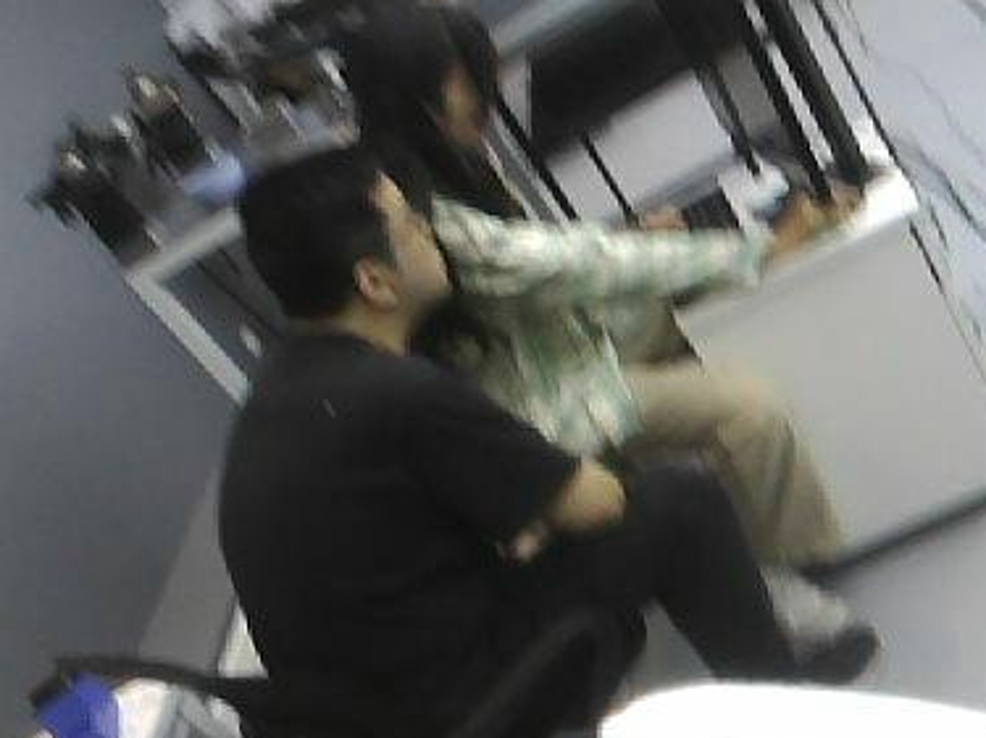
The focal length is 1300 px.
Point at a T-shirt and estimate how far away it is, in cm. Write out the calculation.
Position in the image: (379, 481)
Endpoints: (312, 674), (455, 375)
Size in pixels = sqrt((455 - 312)^2 + (674 - 375)^2) = 331 px
Actual size: about 44.6 cm
Depth = focal length * actual size / size in pixels = 1300 * 44.6 / 331 = 175.2 cm
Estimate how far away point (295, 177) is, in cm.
166.7
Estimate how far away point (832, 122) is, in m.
2.104
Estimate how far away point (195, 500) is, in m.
4.095
